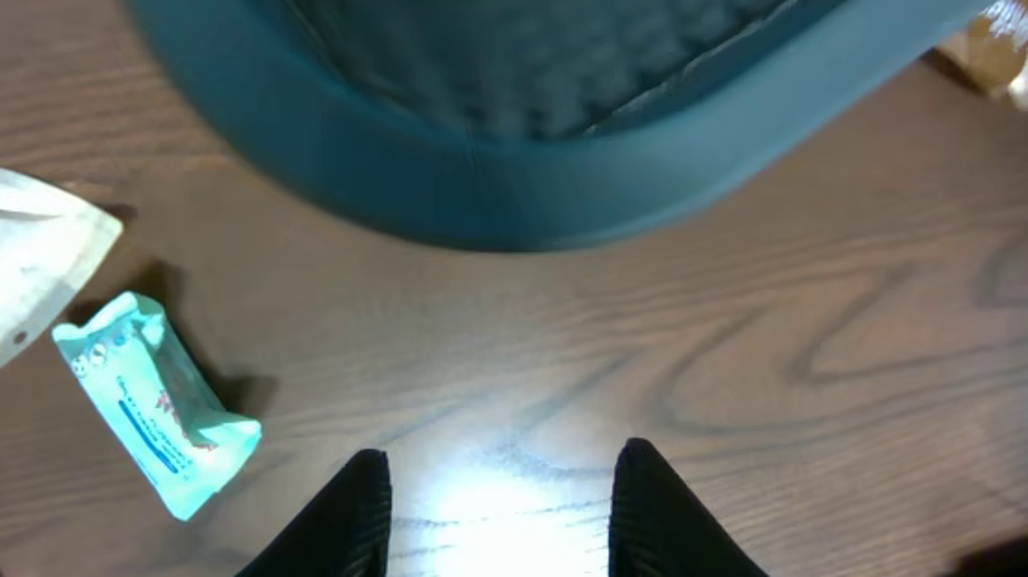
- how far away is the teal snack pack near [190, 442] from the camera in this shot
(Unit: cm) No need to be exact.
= 31
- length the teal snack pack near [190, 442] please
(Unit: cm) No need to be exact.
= 12
